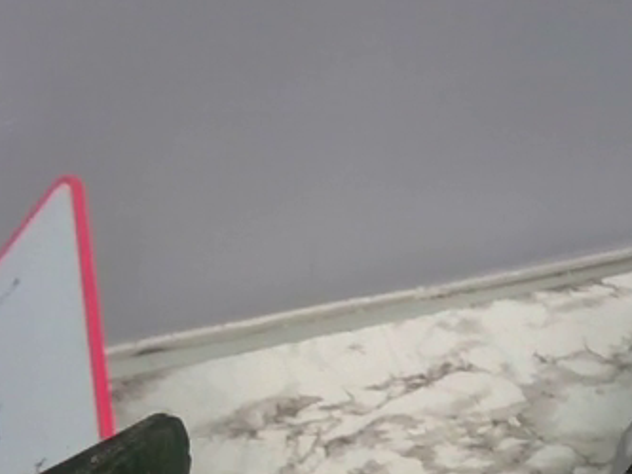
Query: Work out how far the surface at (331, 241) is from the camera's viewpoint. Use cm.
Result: 76.1 cm
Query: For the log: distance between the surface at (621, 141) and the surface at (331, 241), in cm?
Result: 29.5 cm
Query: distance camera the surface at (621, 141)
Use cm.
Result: 76.9 cm
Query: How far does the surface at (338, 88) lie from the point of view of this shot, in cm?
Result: 65.8 cm
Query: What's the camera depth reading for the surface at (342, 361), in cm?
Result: 75.3 cm
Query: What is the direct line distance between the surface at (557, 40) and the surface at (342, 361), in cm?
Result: 33.6 cm
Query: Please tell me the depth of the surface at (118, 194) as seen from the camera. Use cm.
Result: 67.6 cm
